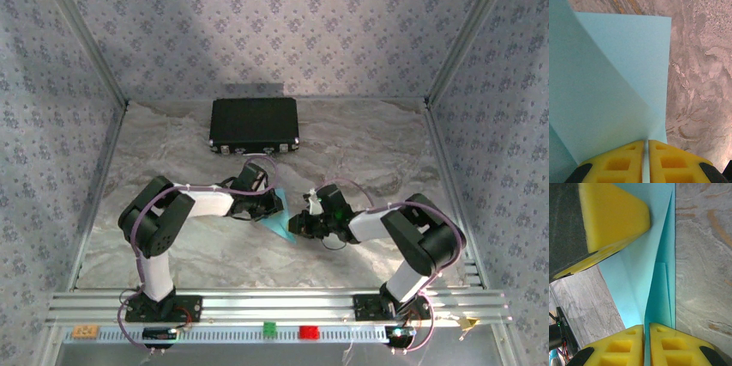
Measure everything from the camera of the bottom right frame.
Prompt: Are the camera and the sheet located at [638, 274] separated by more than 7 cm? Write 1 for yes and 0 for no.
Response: 1

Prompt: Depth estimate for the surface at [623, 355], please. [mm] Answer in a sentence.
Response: Looking through the camera, the surface at [623, 355] is about 59 mm away.

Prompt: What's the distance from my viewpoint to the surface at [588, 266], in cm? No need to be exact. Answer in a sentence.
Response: The surface at [588, 266] has a depth from the camera of 10 cm.

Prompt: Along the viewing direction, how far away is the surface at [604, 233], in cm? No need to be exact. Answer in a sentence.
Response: The estimated depth of the surface at [604, 233] from the camera is 7 cm.

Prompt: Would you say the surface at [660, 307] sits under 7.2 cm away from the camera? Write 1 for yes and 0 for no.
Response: 0

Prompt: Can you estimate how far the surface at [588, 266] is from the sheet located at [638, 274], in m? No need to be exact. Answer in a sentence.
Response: The real-world distance between the sheet located at [638, 274] and the surface at [588, 266] is approximately 0.03 m.

